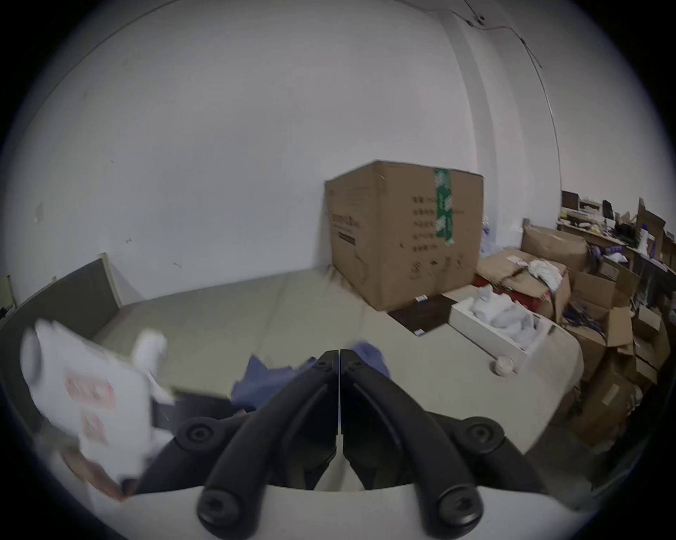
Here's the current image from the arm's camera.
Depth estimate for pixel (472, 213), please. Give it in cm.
67.7 centimetres
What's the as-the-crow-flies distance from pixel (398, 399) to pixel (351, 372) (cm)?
2.6 centimetres
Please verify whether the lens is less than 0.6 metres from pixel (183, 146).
no
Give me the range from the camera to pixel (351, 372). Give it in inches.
3.3 inches
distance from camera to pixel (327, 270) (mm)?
1115 millimetres
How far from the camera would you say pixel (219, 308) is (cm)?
75.7 centimetres
